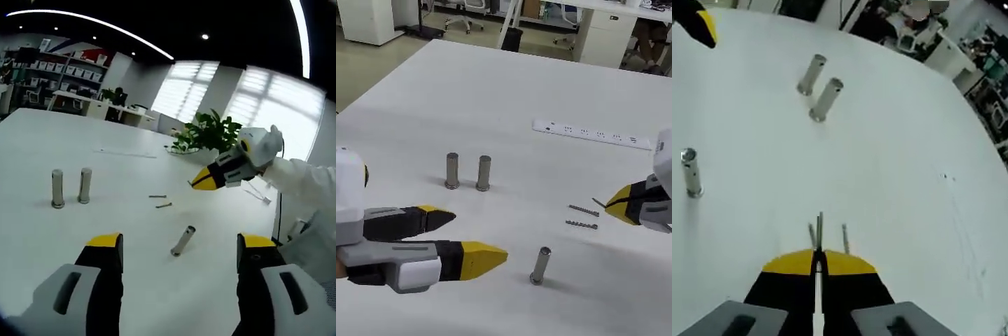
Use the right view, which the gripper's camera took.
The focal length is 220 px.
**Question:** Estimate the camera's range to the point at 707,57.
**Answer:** roughly 261 mm

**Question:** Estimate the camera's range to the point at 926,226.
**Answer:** roughly 303 mm

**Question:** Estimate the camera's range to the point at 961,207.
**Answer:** roughly 383 mm

